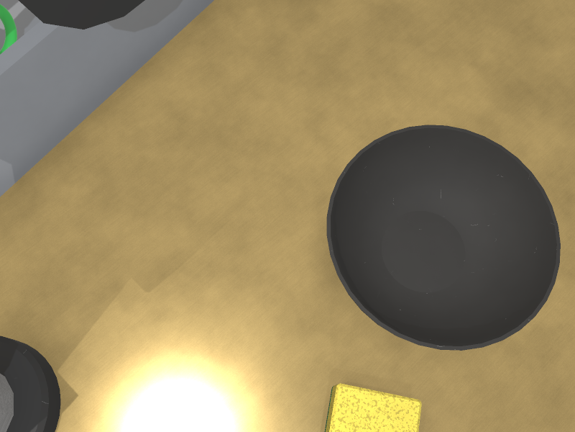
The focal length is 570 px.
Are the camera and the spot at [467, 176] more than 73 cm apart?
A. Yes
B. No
B
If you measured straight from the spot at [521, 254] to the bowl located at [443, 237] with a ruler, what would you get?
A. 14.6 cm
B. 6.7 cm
B
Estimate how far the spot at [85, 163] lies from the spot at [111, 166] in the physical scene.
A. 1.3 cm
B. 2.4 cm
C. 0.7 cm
B
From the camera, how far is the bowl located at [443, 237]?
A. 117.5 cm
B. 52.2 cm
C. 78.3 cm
B
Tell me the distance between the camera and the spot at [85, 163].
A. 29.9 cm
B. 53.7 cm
B
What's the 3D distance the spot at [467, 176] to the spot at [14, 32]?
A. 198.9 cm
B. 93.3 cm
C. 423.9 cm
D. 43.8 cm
D
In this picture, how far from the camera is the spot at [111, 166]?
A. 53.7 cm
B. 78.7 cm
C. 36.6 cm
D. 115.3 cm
A
